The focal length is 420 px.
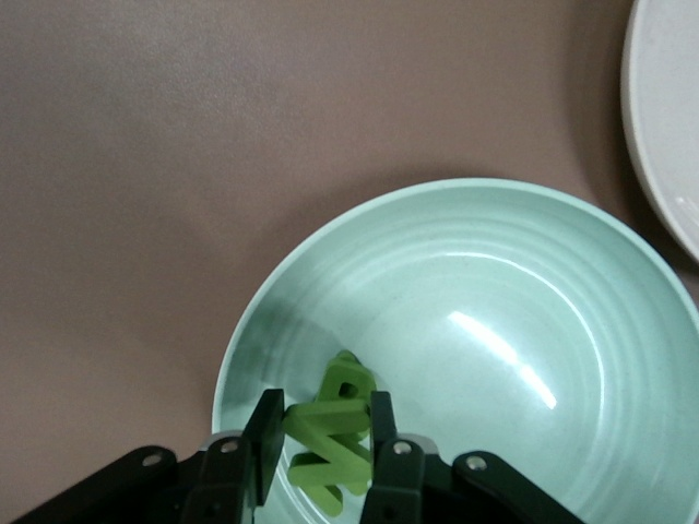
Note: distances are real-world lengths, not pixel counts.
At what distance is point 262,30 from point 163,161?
0.220 feet

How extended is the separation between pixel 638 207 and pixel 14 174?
0.867 feet

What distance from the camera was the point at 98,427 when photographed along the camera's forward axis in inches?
7.32

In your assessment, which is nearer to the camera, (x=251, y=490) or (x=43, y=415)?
(x=251, y=490)

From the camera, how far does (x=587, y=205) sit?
0.504ft

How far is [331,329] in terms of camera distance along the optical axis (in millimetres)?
179

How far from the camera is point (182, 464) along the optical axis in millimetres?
116

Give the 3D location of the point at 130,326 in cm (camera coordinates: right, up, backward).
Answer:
(-9.6, -2.6, -18.2)

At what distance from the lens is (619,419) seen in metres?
0.18

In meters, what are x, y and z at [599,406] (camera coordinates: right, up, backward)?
(0.108, -0.062, -0.185)

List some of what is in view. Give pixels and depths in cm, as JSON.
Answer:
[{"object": "green plate", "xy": [524, 328], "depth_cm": 18.2}, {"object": "green letter", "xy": [331, 439], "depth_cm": 15.1}]

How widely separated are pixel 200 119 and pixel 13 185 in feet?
0.27

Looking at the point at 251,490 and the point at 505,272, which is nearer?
the point at 251,490

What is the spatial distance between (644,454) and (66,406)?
251 millimetres

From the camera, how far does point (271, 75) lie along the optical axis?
0.17 metres

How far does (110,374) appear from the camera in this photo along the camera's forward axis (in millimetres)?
184

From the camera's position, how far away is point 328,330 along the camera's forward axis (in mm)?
179
